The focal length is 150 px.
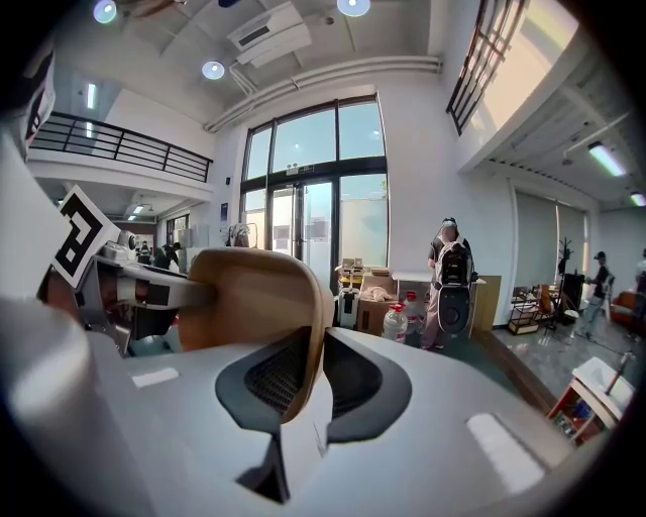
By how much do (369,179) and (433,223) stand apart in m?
1.30

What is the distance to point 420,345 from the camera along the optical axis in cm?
135.0

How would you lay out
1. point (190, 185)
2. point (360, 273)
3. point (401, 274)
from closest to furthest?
point (401, 274)
point (360, 273)
point (190, 185)

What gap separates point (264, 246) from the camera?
10.464 ft

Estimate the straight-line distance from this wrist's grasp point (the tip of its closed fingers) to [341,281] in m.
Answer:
2.37

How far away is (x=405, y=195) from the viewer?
81.15 inches

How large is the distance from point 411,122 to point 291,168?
2.41m

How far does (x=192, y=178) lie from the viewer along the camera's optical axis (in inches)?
122.26

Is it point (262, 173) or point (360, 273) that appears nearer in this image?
point (360, 273)

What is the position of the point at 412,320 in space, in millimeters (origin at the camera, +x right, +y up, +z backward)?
(1115, -817, -1622)

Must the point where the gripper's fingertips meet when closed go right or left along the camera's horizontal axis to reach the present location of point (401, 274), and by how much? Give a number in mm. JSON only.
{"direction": "right", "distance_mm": 1093}

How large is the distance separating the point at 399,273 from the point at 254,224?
2.72 m

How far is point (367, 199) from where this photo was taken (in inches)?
99.05

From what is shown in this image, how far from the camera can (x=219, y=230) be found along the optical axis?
11.204 feet

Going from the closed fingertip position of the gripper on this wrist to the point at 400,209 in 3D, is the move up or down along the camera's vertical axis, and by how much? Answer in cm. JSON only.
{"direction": "up", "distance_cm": 72.3}

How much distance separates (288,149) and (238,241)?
2273 millimetres

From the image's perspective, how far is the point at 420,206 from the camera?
198.3 centimetres

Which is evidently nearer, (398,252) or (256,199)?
(398,252)

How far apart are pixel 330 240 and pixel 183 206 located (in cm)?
525.1

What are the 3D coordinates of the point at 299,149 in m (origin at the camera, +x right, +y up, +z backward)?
(-0.469, 2.223, -2.881)

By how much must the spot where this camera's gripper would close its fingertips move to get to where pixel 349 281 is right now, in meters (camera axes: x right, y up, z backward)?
(0.453, -0.375, -2.239)

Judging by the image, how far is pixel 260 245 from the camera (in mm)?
3284

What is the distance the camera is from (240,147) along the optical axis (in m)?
3.17

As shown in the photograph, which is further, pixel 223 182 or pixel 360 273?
pixel 223 182

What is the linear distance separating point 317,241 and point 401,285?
1.67m

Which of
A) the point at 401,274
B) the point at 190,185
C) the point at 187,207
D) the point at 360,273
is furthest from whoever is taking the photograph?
the point at 187,207

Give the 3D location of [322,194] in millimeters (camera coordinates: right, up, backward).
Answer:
(24, 1134, -2793)
